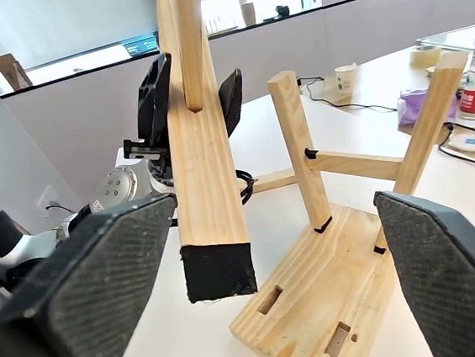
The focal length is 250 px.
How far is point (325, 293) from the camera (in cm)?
30.3
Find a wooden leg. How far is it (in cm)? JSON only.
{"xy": [284, 90], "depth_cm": 29.0}
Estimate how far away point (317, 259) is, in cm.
34.4
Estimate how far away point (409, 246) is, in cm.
7.9
